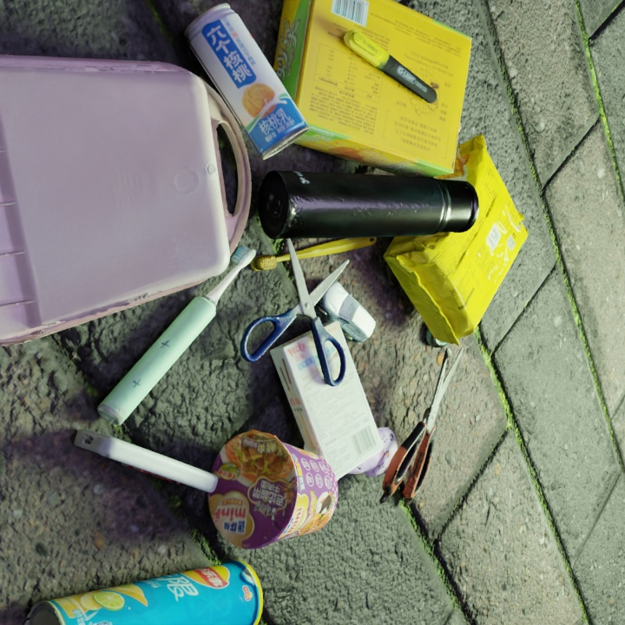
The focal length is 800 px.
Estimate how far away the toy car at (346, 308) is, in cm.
90.2
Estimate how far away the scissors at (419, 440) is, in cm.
98.6
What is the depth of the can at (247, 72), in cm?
73.2
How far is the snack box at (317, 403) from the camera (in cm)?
86.9
